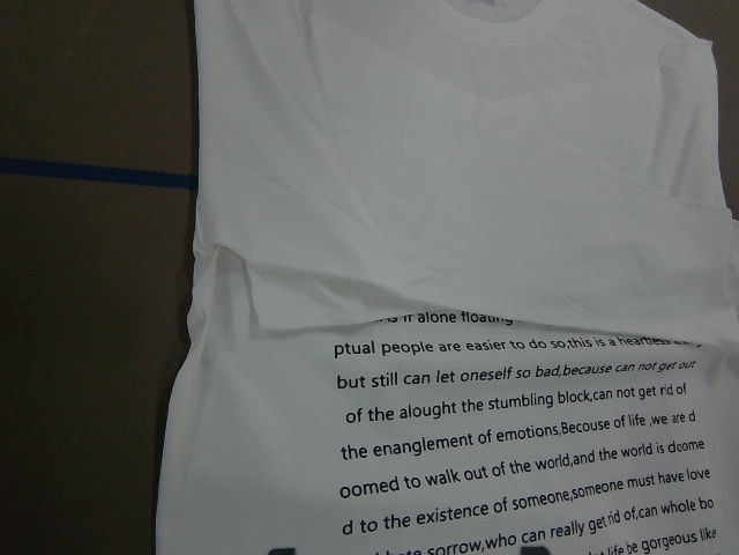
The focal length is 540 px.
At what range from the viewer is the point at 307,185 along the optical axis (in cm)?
37.0

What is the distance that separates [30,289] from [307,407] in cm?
17.6

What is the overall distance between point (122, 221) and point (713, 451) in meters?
0.487

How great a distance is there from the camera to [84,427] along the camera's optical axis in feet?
0.986

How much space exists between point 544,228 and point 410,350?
0.158 m

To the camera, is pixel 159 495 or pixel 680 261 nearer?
pixel 159 495

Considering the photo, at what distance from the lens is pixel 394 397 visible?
364 millimetres

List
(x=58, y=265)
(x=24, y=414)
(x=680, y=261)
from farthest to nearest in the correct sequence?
(x=680, y=261), (x=58, y=265), (x=24, y=414)

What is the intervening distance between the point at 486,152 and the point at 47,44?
0.316m

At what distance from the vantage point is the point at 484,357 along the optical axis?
388 mm

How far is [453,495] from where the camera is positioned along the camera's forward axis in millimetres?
362

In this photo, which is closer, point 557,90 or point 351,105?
point 351,105

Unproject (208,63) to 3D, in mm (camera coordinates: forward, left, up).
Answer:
(372, 112, 151)

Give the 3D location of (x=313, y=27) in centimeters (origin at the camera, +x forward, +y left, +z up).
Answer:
(40.7, 4.3, 19.2)

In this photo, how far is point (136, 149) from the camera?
1.125ft

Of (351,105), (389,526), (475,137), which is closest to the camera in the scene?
(389,526)

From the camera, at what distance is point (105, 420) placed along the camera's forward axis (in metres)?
0.305

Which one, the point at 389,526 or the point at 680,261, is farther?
the point at 680,261

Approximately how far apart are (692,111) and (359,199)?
0.367m

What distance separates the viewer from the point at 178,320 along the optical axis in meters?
0.329

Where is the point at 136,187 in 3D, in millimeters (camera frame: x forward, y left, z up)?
(338, 147, 58)

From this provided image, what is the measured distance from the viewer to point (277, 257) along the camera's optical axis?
1.156 feet

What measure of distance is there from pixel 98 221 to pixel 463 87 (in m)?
0.295
